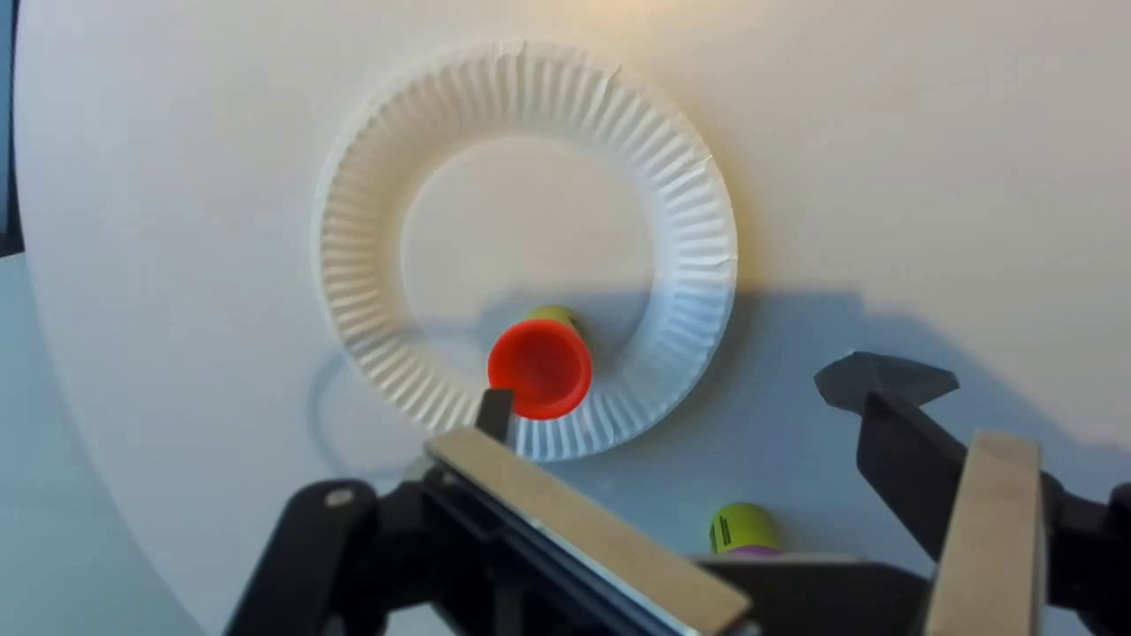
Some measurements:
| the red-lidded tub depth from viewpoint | 31.7 cm |
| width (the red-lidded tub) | 5.1 cm |
